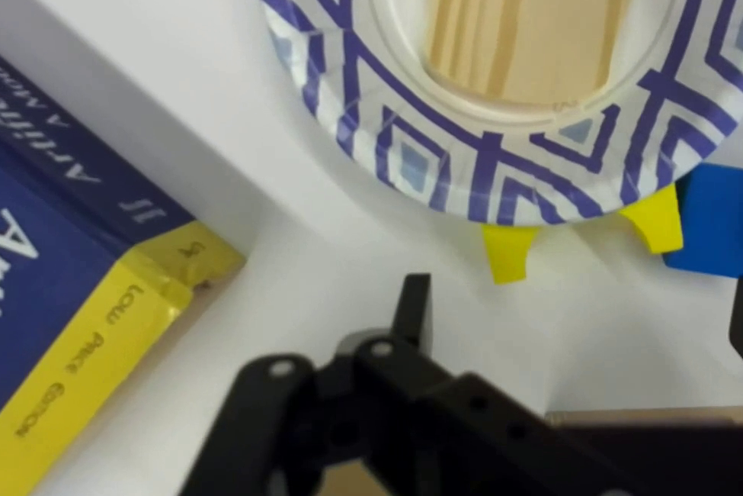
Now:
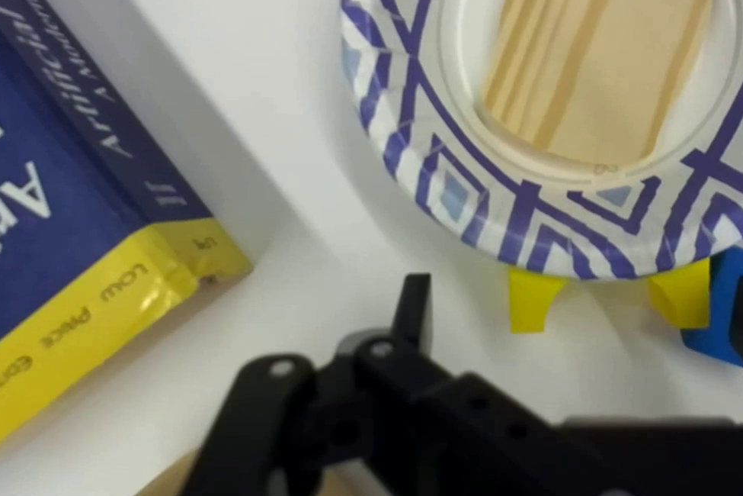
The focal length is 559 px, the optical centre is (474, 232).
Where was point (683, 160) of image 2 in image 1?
[640, 83]
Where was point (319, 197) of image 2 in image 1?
[291, 181]
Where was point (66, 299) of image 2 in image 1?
[76, 328]
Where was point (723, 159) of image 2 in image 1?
[677, 77]
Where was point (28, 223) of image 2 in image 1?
[20, 266]
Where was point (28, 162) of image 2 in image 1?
[3, 209]
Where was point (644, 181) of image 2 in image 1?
[604, 112]
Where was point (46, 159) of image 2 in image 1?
[18, 204]
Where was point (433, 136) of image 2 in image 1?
[384, 108]
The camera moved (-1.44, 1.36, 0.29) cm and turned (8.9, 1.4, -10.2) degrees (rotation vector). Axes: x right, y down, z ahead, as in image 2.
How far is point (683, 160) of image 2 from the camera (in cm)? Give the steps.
Same point in image 1: (640, 83)
Lens distortion: small
With the camera's turn undone = (640, 83) rotated by (-8.9, -1.4, 10.2) degrees = (637, 202)
Shift in x = 637 − 683 = -46 px
Pixels from centre = 637 − 474 = 163 px
Depth = (focal length × move right − pixels from centre × move ahead) / shift = (559 × (-1.44) − 163 × 0.29) / (-46) = (-804.96 − 47.27) / (-46) = -852.23 / (-46) = 18.5 cm
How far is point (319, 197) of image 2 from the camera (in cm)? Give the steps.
Same point in image 1: (291, 181)
Lens distortion: small
With the camera's turn undone = (291, 181) rotated by (-8.9, -1.4, 10.2) degrees = (281, 235)
Shift in x = 281 − 319 = -38 px
Pixels from centre = 281 − 474 = -193 px
Depth = (focal length × move right − pixels from centre × move ahead) / shift = (559 × (-1.44) − (-193) × 0.29) / (-38) = (-804.96 − (-55.97)) / (-38) = -748.99 / (-38) = 19.7 cm
